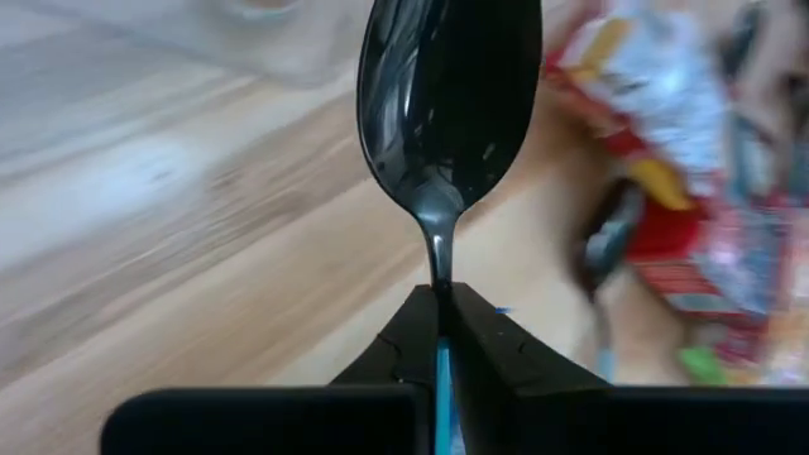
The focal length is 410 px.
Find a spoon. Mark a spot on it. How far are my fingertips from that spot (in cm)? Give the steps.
Where the fingertips would meet: at (445, 302), depth ≈ 11.0 cm
Spoon: at (450, 61), depth ≈ 9.3 cm
Forward = object depth - fingertip depth = 9.3 - 11.0 = -1.7 cm
Right of the fingertips ≈ 0.0 cm
Down from the fingertips ≈ -5.8 cm
Total distance = √(forward² + right² + down²) = √((-1.7)² + 0.0² + (-5.8)²) = 6.0 cm
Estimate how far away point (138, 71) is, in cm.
14.0
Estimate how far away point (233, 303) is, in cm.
14.5
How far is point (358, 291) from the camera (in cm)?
16.9
